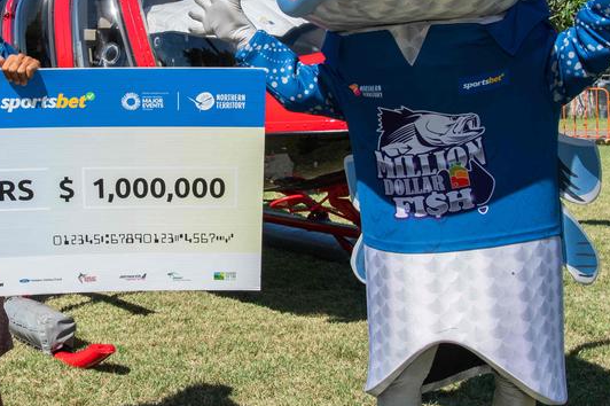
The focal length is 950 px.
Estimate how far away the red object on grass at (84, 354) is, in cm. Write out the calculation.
Opposite edges: (56, 359), (115, 346)
Actual span ~ 30.4 cm
Apparent span = sqrt((115 - 56)**2 + (359 - 346)**2) = 60 px
Depth = focal length * actual span / apparent span = 950 * 30.4 / 60 = 481.3 cm
